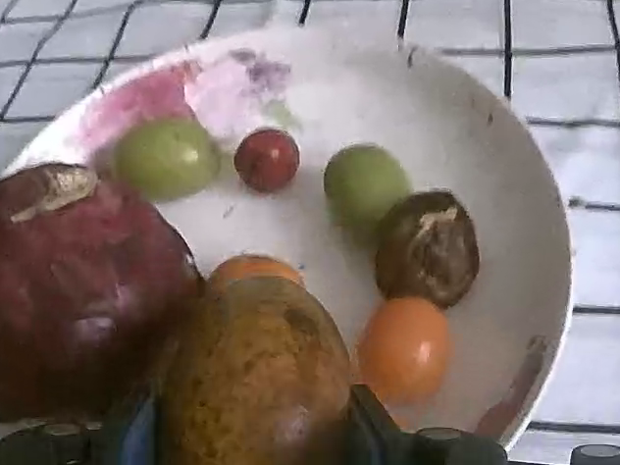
> Please estimate how far the white floral plate seen at <456, 111> lies from the brown-green mango seen at <255, 410>.
a: 15.2 cm
b: 21.9 cm
a
> Please compare the white floral plate seen at <456, 111> and the dark red dragon fruit seen at <64, 287> and say which is nearer to the camera.
a: the white floral plate
b: the dark red dragon fruit
b
> width of the small red fruit seen at <267, 160>?
a: 3.5 cm
b: 2.3 cm
b
> What is the true 3D distance from the brown fruit seen at <427, 248> to the small red fruit seen at <267, 160>?
a: 7.2 cm
b: 15.9 cm
c: 3.3 cm
a
> Given the brown-green mango seen at <255, 410> and the brown fruit seen at <427, 248>, return the one closer to the camera.
a: the brown-green mango
b: the brown fruit
a
